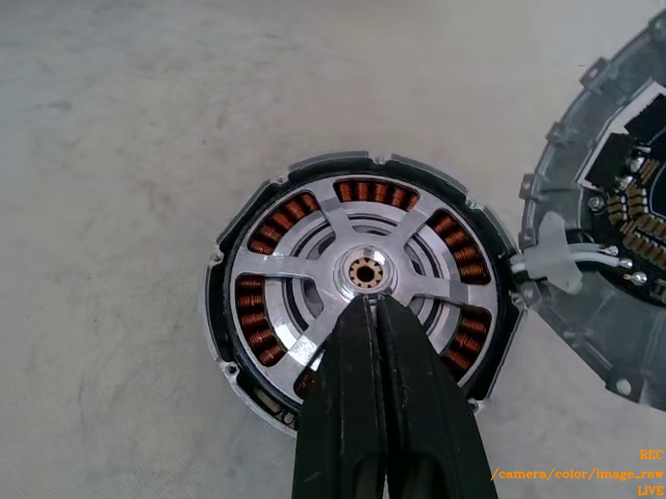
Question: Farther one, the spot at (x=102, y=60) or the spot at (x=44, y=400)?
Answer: The spot at (x=102, y=60).

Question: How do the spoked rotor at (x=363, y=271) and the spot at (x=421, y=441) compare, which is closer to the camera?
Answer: The spot at (x=421, y=441).

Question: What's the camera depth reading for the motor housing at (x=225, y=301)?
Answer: Approximately 5 inches.

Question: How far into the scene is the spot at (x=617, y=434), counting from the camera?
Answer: Approximately 5 inches.

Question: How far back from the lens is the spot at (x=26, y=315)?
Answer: Approximately 5 inches.

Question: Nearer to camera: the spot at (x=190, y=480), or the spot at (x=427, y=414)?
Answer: The spot at (x=427, y=414).

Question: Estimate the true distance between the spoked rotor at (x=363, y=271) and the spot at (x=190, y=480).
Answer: Approximately 3 inches.

